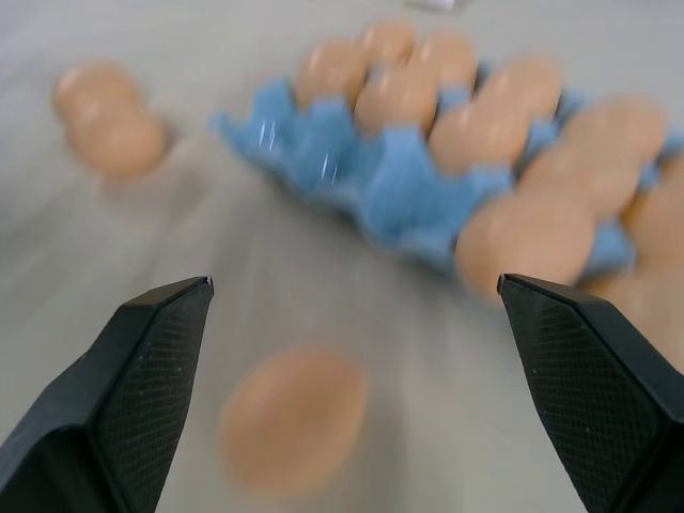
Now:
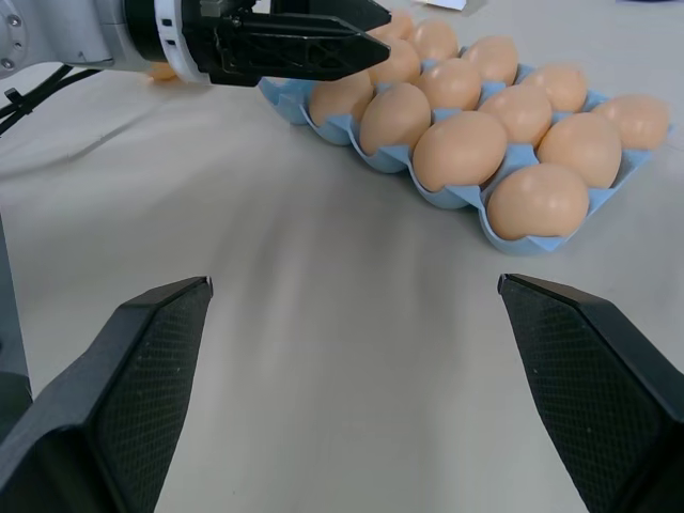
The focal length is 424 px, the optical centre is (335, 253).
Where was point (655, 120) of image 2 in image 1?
out of view
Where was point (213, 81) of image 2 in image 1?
moved
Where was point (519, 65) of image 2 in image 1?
[560, 92]
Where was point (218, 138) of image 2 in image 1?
[165, 204]
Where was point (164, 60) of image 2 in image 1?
moved
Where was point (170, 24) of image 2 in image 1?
moved
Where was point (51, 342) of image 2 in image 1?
out of view
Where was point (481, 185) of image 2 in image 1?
hidden
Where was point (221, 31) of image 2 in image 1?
moved
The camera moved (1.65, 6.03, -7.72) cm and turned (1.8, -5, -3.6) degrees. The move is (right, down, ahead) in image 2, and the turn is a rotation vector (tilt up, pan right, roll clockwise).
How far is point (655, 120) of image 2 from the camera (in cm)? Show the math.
In image 1: out of view, so can't triangulate
Depth by eye ≈ 23.4 cm
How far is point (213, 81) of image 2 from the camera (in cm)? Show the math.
In image 1: it moved, so can't triangulate
Depth by eye ≈ 22.3 cm
